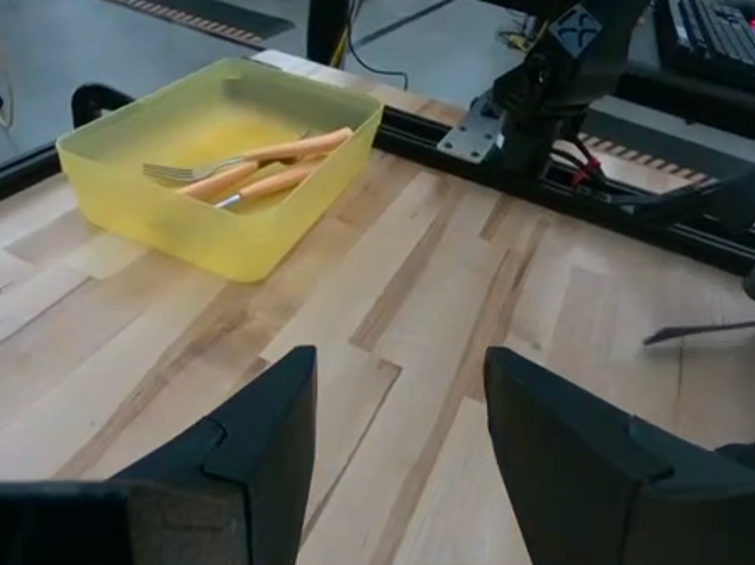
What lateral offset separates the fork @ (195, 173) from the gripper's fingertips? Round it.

left 6 inches

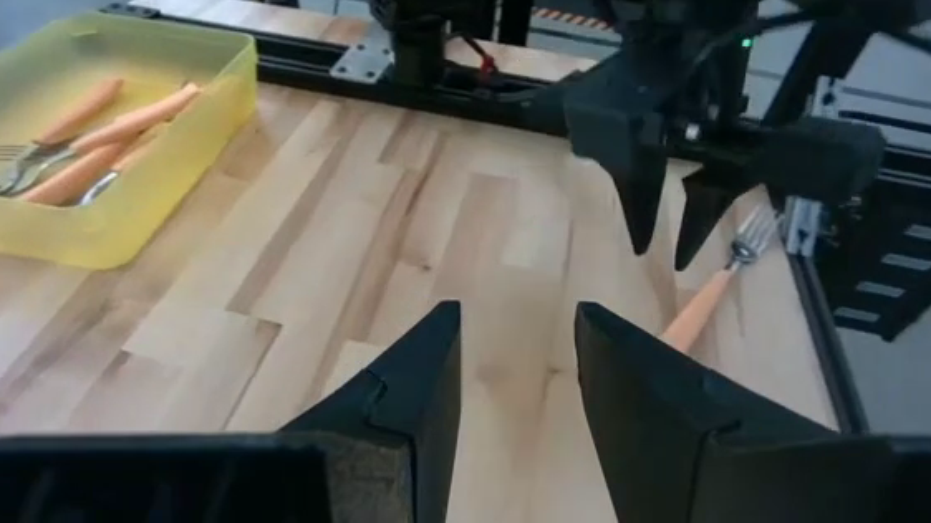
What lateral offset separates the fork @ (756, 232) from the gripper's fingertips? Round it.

right 9 inches

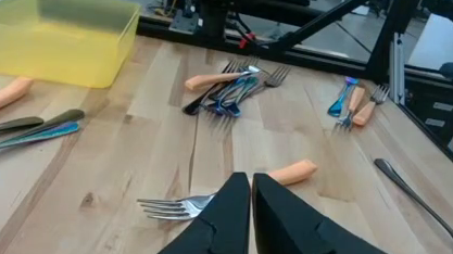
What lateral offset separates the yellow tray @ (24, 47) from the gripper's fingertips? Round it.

left 10 inches

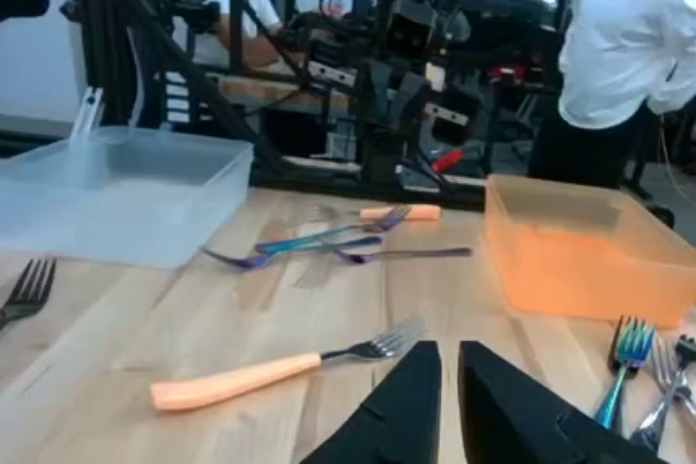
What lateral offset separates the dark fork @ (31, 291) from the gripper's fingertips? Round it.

left 11 inches

